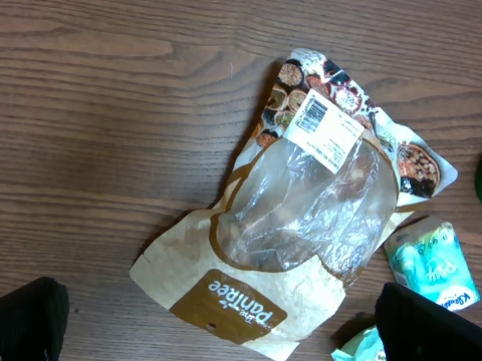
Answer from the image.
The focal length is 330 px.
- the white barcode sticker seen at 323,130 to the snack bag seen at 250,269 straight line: 107 mm
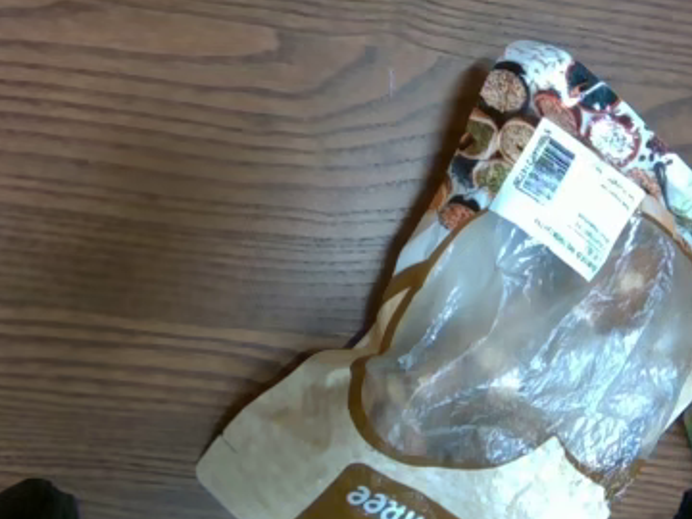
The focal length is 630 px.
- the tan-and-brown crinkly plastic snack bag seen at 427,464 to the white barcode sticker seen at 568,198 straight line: 107 mm
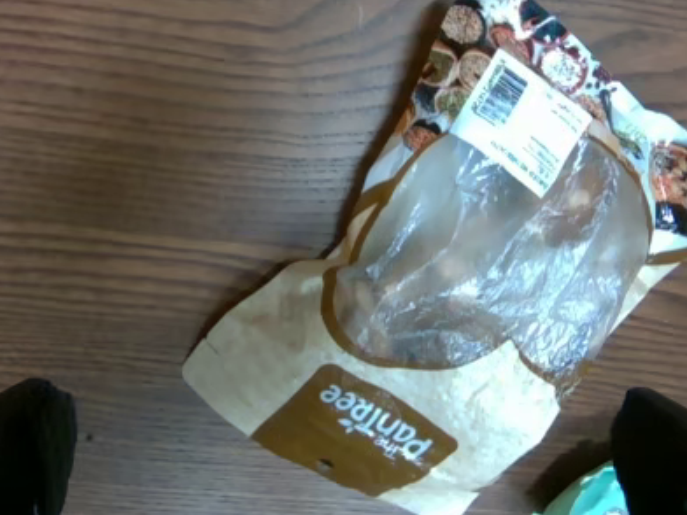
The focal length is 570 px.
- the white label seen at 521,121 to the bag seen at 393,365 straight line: 106 mm
